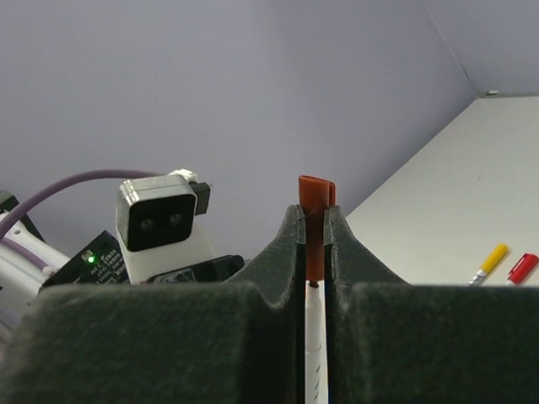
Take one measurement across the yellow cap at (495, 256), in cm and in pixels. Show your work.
Actual span ≈ 4.1 cm
Opposite edges: (484, 270), (506, 245)
Span in the image = √((506 - 484)² + (270 - 245)²) = 33 px
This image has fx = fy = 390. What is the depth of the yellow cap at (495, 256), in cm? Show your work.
Distance from the camera = focal length × actual span / span in the image = 390 × 4.1 / 33 = 48.5 cm
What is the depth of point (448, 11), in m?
0.790
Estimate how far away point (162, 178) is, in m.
0.246
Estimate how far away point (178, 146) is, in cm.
73.2
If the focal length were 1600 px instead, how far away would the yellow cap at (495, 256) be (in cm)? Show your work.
Distance from the camera = focal length × actual span / span in the image = 1600 × 4.1 / 33 = 198.8 cm
